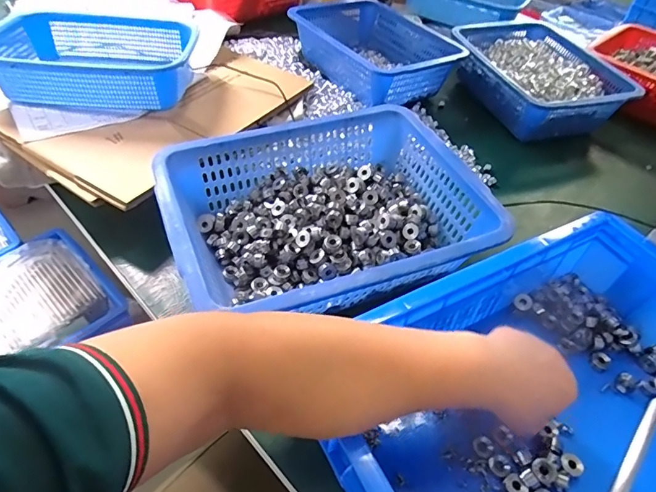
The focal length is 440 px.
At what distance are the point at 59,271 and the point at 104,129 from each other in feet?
1.49

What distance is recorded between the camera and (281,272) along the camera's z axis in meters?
0.52

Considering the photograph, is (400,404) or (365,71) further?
(365,71)

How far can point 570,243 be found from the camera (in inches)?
19.40

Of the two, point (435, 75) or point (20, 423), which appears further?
point (435, 75)

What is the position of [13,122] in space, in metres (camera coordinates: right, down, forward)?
(-0.438, -0.173, 0.609)

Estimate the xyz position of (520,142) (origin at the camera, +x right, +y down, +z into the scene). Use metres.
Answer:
(0.355, -0.191, 0.806)

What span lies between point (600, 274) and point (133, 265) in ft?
1.91

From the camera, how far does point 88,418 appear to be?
209mm

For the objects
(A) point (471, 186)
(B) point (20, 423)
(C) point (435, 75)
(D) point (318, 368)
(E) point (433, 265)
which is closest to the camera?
(B) point (20, 423)

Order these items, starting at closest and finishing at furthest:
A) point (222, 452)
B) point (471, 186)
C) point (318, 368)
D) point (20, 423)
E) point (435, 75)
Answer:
point (20, 423) → point (318, 368) → point (471, 186) → point (222, 452) → point (435, 75)

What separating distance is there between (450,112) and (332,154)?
34.3 centimetres

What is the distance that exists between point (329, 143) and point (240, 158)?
0.409ft

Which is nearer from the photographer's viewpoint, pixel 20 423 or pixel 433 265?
pixel 20 423

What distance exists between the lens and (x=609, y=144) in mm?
828

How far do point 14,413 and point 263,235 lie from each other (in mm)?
357

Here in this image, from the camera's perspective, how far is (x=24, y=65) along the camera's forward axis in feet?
1.97

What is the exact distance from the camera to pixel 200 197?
1.903 feet

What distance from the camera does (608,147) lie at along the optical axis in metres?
0.82

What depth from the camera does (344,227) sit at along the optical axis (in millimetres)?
527

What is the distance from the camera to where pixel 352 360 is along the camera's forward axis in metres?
0.29

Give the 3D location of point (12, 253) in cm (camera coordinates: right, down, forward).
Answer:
(-69.3, 1.7, 95.6)

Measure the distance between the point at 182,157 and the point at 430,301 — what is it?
0.35m
